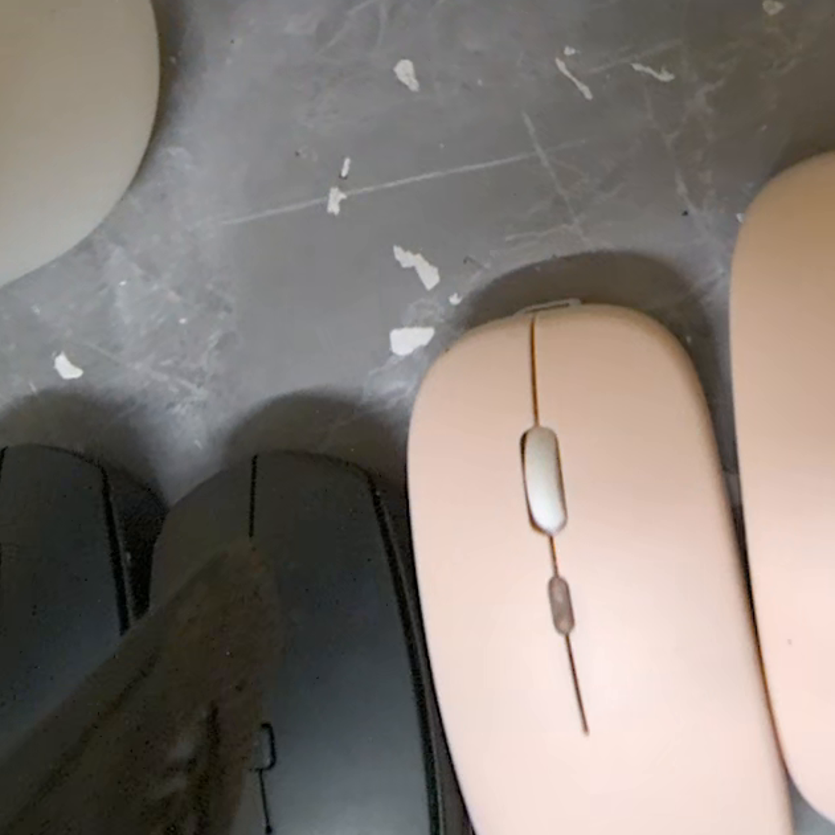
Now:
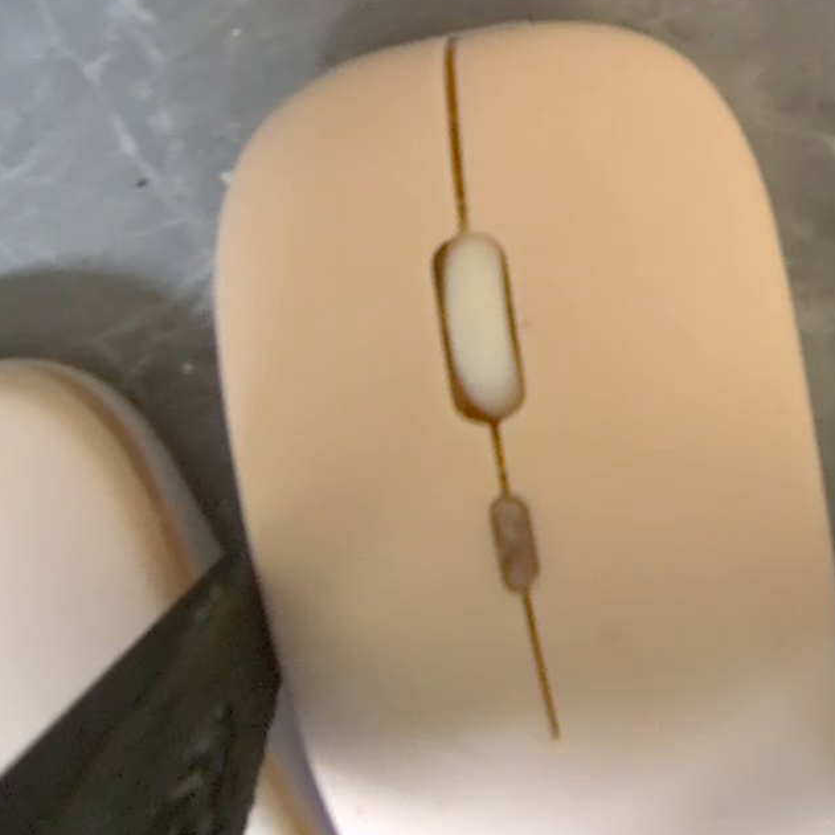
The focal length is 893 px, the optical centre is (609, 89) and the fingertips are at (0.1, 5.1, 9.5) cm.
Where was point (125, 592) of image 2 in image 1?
[688, 455]
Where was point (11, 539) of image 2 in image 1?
[625, 409]
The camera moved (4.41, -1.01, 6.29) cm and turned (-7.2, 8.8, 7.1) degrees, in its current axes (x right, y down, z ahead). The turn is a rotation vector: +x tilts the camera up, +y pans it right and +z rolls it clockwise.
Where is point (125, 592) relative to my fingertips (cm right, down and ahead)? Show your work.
In image 1: (688, 455)
Lens distortion: small
Without the rotation = (688, 455) rotated by (7.2, -8.8, -7.1) degrees = (586, 325)
Parallax in x = 586 - 125 = 461 px
Pixels from centre = 586 - 609 = -23 px
Depth = (focal length × move right - pixels from centre × move ahead) / parallax = (893 × 4.41 - (-23) × 6.29) / 461 = (3938.13 - (-144.67)) / 461 = 4082.8 / 461 = 8.9 cm
Right of the camera ≈ -4.8 cm
Down from the camera ≈ 4.7 cm
From the fingertips = (right, down, depth) - fingertips = (-4.8, 4.7, 8.9) - (0.1, 5.1, 9.5) = (-4.9, -0.4, -0.6) cm
Would the fingertips close on that exact spot? maybe
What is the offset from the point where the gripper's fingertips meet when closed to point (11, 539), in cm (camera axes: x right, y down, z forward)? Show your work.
In image 1: (625, 409)
Lens distortion: small
Without the rotation = (625, 409) rotated by (7.2, -8.8, -7.1) degrees = (521, 293)
Parallax in x = 521 - 11 = 510 px
Pixels from centre = 521 - 609 = -88 px
Depth = (focal length × move right - pixels from centre × move ahead) / parallax = (893 × 4.41 - (-88) × 6.29) / 510 = (3938.13 - (-553.52)) / 510 = 4491.65 / 510 = 8.8 cm
Right of the camera ≈ -5.9 cm
Down from the camera ≈ 4.2 cm
From the fingertips = (right, down, depth) - fingertips = (-5.9, 4.2, 8.8) - (0.1, 5.1, 9.5) = (-6.0, -0.9, -0.7) cm
Would the fingertips close on that exact spot? no
